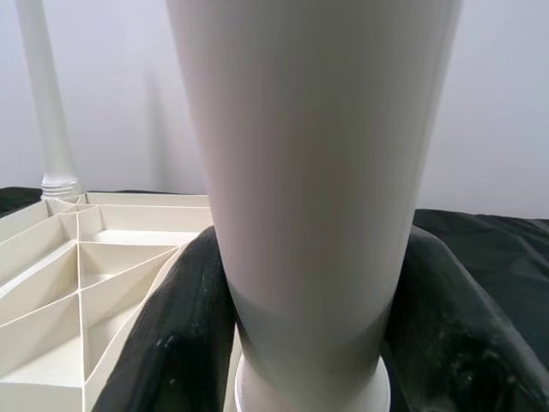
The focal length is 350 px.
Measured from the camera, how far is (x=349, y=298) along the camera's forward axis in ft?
0.192

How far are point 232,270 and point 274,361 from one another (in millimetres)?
22

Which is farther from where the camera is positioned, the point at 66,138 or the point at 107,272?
the point at 66,138

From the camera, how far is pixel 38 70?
1.215 feet

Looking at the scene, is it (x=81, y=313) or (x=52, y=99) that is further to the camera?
(x=52, y=99)

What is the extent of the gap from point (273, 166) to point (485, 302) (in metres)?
0.042

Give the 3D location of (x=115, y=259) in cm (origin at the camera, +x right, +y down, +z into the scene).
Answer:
(-14.7, 5.4, 31.6)

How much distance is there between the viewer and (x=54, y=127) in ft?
1.308

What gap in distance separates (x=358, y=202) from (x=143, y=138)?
606mm

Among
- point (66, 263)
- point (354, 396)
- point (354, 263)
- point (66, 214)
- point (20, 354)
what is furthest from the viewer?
point (66, 214)

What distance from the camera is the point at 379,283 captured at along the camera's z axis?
0.197ft

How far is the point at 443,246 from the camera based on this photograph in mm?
70

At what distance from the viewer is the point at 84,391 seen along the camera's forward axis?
17.8 cm

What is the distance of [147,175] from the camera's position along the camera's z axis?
614 millimetres

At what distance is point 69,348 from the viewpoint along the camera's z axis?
0.225 meters

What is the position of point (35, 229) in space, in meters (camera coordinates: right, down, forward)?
(-0.258, 0.031, 0.369)

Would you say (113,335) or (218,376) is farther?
(113,335)

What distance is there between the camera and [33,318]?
0.222 m

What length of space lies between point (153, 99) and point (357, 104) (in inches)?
23.24

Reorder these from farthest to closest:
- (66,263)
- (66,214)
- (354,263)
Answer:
(66,214) > (66,263) > (354,263)

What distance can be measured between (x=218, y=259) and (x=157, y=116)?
57.2cm

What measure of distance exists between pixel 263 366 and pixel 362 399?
2.5cm

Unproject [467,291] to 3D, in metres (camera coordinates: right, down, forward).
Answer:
(0.033, 0.015, 0.059)
